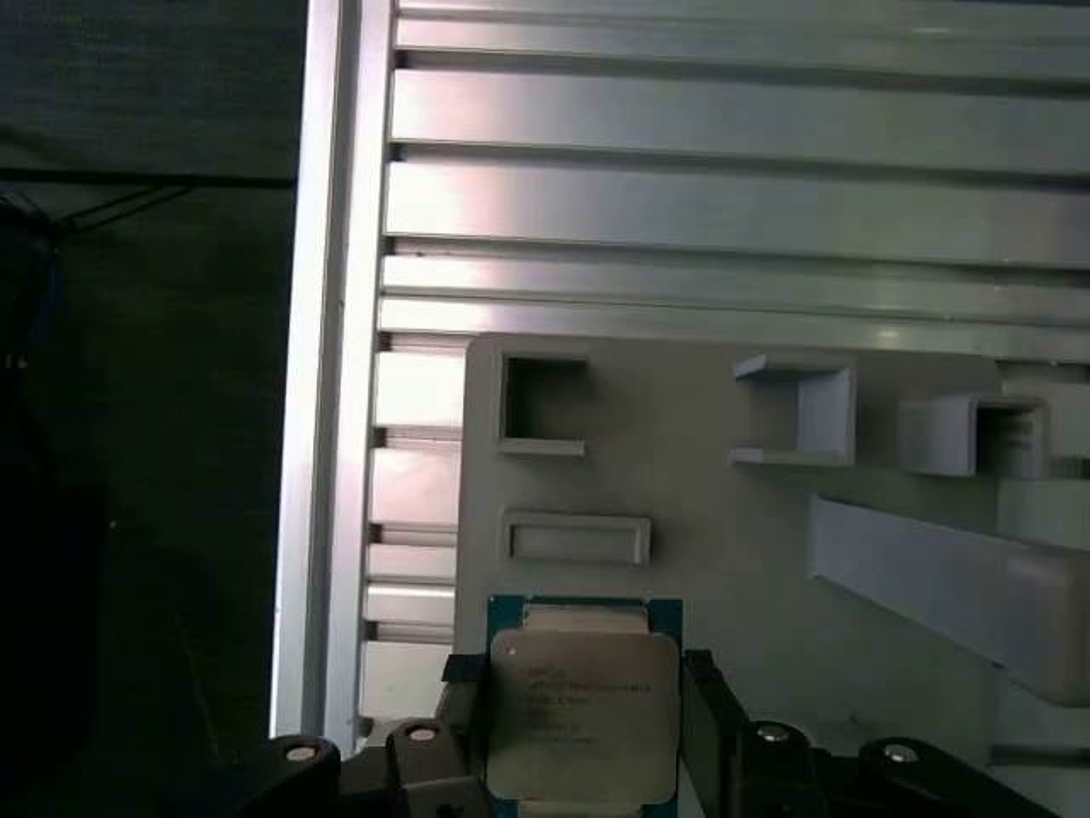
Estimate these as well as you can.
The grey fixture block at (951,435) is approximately 3 centimetres in width.
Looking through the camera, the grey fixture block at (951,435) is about 24 centimetres away.
